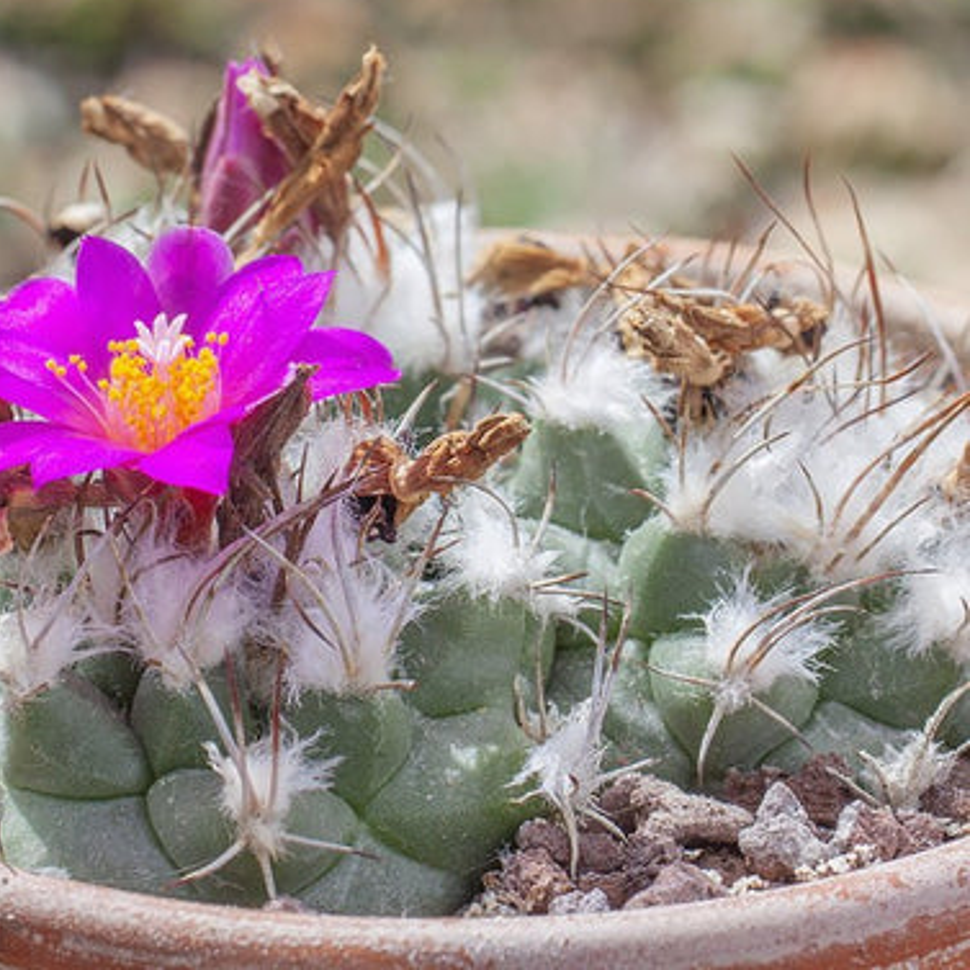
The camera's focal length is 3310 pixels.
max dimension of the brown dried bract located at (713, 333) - 14 mm
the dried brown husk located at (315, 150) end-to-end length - 17 mm
